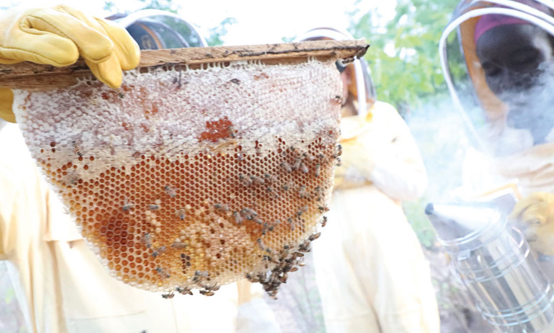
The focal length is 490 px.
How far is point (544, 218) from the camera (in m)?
0.660
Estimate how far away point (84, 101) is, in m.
0.350
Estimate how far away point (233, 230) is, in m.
0.383
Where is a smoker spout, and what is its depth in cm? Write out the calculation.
Pixel: (460, 219)
Opposite edges: (430, 221), (499, 217)
Apparent size = √((499 − 430)² + (221 − 217)²) = 69 px
True size ≈ 9.5 cm
Depth = focal length × true size / apparent size = 490 × 9.5 / 69 = 67.5 cm
